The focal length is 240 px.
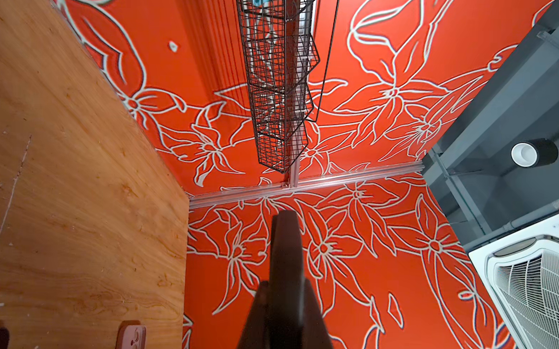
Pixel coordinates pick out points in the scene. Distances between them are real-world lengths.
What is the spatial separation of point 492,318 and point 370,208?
0.444 metres

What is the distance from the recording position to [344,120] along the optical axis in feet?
2.293

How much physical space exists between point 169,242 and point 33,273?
38.7 cm

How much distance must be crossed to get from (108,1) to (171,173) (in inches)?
17.10

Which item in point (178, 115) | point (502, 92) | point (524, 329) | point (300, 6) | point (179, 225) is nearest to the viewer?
point (300, 6)

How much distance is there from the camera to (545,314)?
1.664 m

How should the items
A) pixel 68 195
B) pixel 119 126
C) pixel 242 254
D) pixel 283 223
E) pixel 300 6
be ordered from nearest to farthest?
pixel 283 223 < pixel 68 195 < pixel 300 6 < pixel 119 126 < pixel 242 254

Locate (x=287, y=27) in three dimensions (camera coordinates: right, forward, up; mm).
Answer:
(15, 430, 259)

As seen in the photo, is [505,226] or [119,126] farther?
[505,226]

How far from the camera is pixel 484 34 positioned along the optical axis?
1.726ft

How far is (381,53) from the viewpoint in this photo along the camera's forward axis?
0.527 metres

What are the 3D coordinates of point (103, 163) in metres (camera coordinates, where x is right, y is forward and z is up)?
(-0.305, 0.413, 0.020)

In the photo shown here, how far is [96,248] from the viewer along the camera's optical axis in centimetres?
38.1

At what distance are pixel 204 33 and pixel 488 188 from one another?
3226mm

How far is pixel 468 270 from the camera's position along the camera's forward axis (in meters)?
0.813

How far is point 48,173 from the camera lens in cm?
30.5

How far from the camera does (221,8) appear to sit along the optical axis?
407 mm

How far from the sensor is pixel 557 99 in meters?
1.961

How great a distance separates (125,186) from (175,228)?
25.9 centimetres

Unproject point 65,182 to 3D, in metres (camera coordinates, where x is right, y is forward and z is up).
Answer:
(-0.295, 0.331, -0.009)

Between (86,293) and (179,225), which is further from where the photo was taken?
(179,225)

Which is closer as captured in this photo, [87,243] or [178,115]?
[87,243]

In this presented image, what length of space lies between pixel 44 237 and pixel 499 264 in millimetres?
2650
